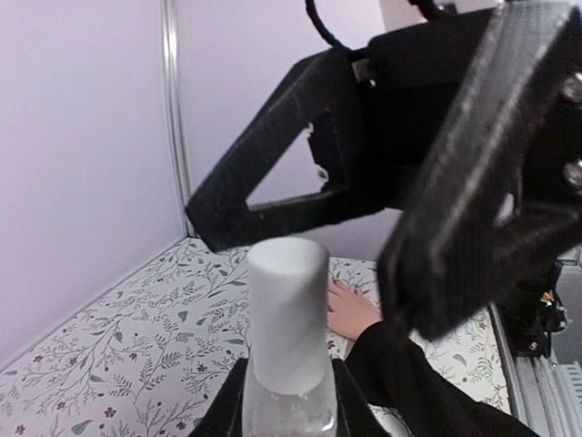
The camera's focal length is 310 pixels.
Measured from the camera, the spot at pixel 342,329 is 42.9 centimetres away.
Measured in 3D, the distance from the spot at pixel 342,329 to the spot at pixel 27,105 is 63.4 centimetres.
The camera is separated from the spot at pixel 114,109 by 56.6 centimetres.
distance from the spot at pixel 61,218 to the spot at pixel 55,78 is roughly 25.9 centimetres
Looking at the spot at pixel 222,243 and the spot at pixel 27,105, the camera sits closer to the spot at pixel 222,243.
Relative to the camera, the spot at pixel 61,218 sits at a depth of 47.1 centimetres.
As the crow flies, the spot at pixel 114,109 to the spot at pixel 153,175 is 19.4 centimetres.
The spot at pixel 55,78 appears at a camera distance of 41.7 centimetres.
